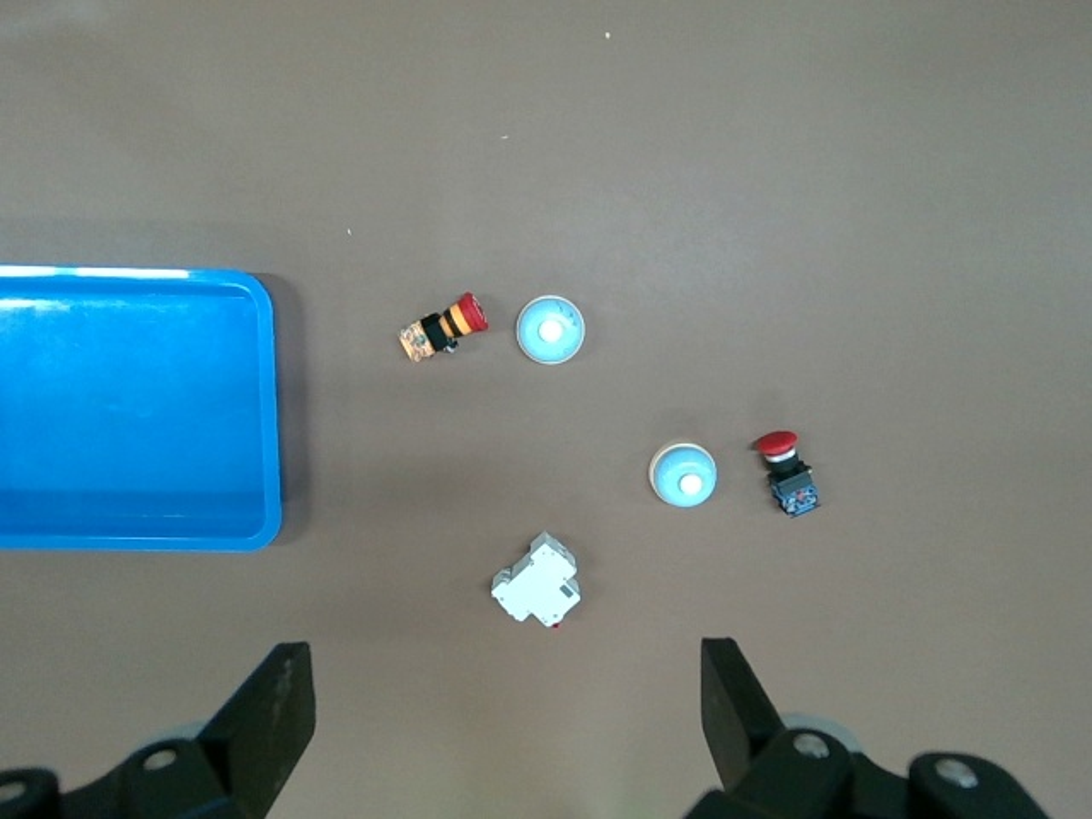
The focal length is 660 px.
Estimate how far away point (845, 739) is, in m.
0.704
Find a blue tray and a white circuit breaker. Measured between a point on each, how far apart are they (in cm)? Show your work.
Blue tray: pixel (139, 374), depth ≈ 62.4 cm
White circuit breaker: pixel (540, 587), depth ≈ 63.2 cm
Difference in the image plane ≈ 43.3 cm
Depth difference = 63.2 - 62.4 = 0.8 cm
Straight-line distance = √(difference in the image plane² + depth difference²) = √(43.3² + 0.8²) = 43.3 cm
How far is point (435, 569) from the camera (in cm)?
66.4
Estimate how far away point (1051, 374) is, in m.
0.640
